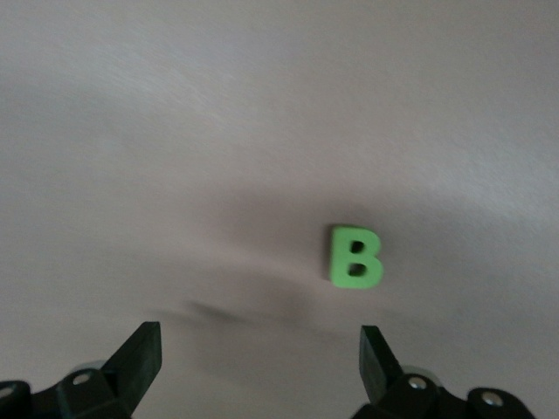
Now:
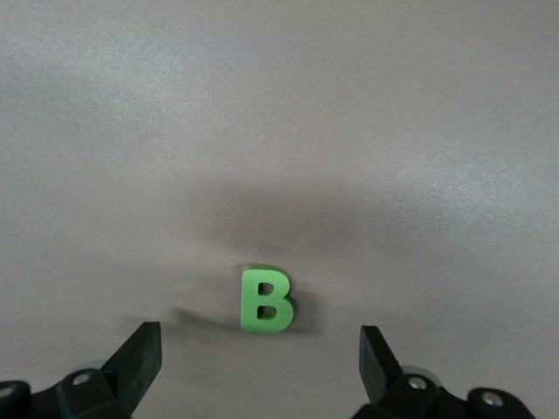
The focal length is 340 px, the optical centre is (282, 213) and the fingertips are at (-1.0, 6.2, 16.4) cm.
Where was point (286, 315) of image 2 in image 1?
[376, 274]
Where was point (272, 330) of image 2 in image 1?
[361, 287]
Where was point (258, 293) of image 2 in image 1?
[349, 251]
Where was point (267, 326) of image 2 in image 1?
[357, 284]
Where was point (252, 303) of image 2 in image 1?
[344, 260]
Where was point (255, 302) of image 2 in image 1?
[347, 259]
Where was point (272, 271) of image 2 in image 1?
[362, 231]
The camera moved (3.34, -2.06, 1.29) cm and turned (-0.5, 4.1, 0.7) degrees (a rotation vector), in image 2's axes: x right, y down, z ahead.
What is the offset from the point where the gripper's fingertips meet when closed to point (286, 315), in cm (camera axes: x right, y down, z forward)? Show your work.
In image 1: (376, 274)
Lens distortion: small
Without the rotation = (376, 274) rotated by (0.5, -4.1, -0.7) degrees = (351, 269)
Shift in x = 351 - 286 = 65 px
Pixels from centre = 351 - 282 = 69 px
Depth = (focal length * move right - pixels from centre * move ahead) / shift = (340 * 3.34 - 69 * 1.29) / 65 = (1135.6 - 89.01) / 65 = 1046.59 / 65 = 16.1 cm
Right of the camera = (x - centre x) * depth / focal length = (286 - 282) * 16.1 / 340 = 0.2 cm
Down from the camera = (y - centre y) * depth / focal length = (315 - 213) * 16.1 / 340 = 4.8 cm
From the fingertips = (right, down, depth) - fingertips = (0.2, 4.8, 16.1) - (-1.0, 6.2, 16.4) = (1.2, -1.4, -0.3) cm
Between the fingers? maybe
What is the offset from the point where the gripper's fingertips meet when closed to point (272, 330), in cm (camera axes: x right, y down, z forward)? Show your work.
In image 1: (361, 287)
Lens distortion: small
Without the rotation = (361, 287) rotated by (0.5, -4.1, -0.7) degrees = (336, 282)
Shift in x = 336 - 272 = 64 px
Pixels from centre = 336 - 282 = 54 px
Depth = (focal length * move right - pixels from centre * move ahead) / shift = (340 * 3.34 - 54 * 1.29) / 64 = (1135.6 - 69.66) / 64 = 1065.94 / 64 = 16.7 cm
Right of the camera = (x - centre x) * depth / focal length = (272 - 282) * 16.7 / 340 = -0.5 cm
Down from the camera = (y - centre y) * depth / focal length = (330 - 213) * 16.7 / 340 = 5.7 cm
From the fingertips = (right, down, depth) - fingertips = (-0.5, 5.7, 16.7) - (-1.0, 6.2, 16.4) = (0.5, -0.5, 0.3) cm
Between the fingers? yes
